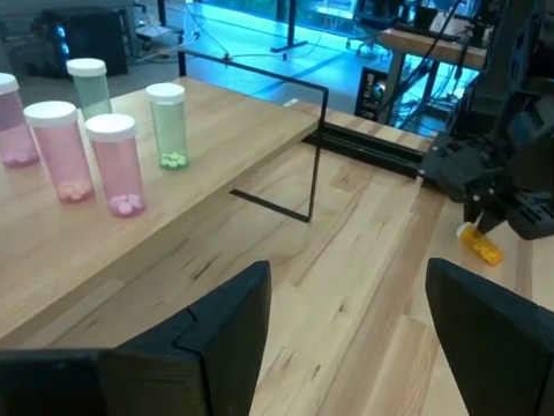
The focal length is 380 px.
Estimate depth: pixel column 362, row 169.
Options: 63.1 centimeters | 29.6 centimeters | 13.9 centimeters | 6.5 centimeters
63.1 centimeters
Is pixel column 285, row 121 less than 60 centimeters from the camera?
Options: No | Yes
Yes
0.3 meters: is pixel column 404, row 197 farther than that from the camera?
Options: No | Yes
Yes
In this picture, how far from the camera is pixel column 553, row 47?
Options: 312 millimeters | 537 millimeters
312 millimeters
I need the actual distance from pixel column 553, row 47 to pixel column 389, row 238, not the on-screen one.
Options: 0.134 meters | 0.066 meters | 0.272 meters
0.272 meters
